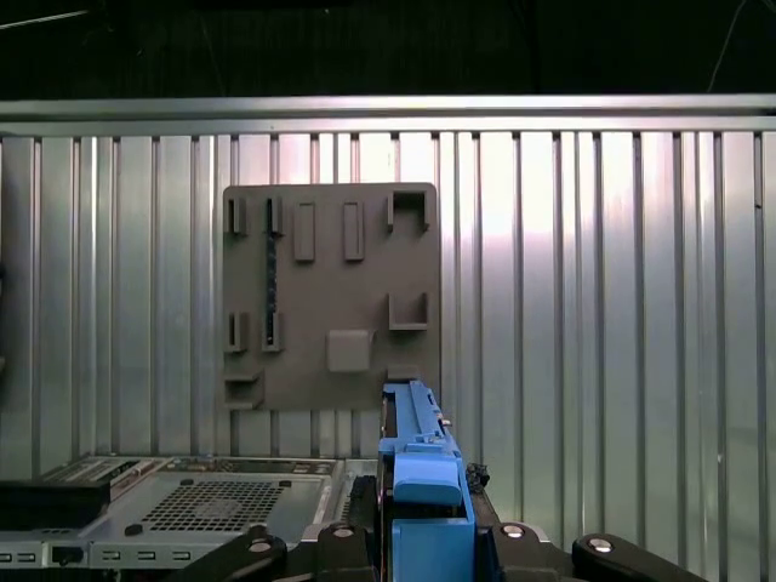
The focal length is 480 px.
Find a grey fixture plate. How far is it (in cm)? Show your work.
Position in the image: (330, 298)
Opposite edges: (331, 184), (331, 409)
Size in the image = 409 - 184 = 225 px
Actual size: about 21.5 cm
Distance = focal length * actual size / size in the image = 480 * 21.5 / 225 = 45.9 cm
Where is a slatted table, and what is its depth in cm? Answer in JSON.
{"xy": [605, 303], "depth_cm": 46.7}
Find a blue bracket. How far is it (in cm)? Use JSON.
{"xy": [426, 484], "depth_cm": 12.1}
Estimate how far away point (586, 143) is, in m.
0.47
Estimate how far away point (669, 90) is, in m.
1.27
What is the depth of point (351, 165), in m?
0.47
